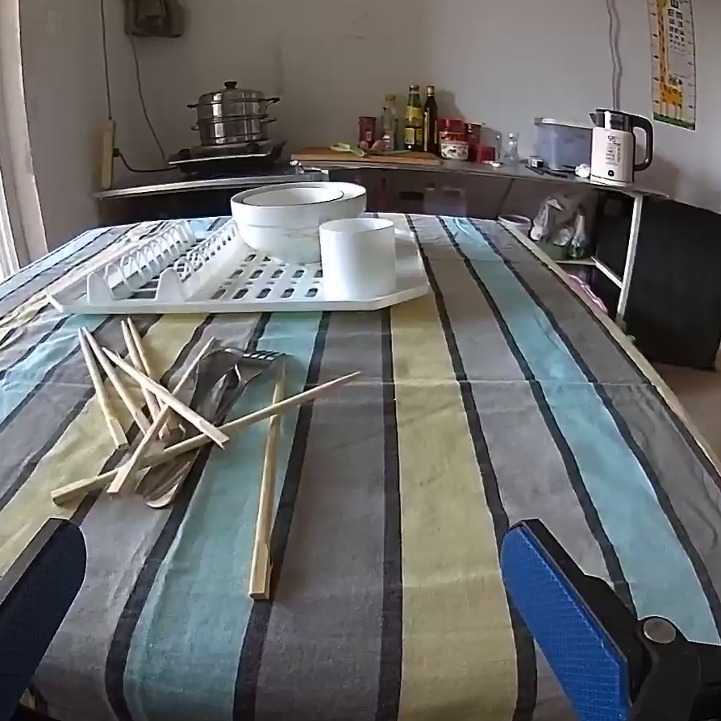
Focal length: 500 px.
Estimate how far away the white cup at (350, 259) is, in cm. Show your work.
Physical size ≈ 6.5 cm
Opposite edges: (321, 261), (396, 256)
Size in pixels = √((396 - 321)² + (261 - 256)²) = 75 px
Distance = focal length · physical size / size in pixels = 500 · 6.5 / 75 = 43.3 cm
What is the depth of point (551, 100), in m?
1.429
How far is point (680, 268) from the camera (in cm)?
143.0
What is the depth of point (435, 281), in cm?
48.9
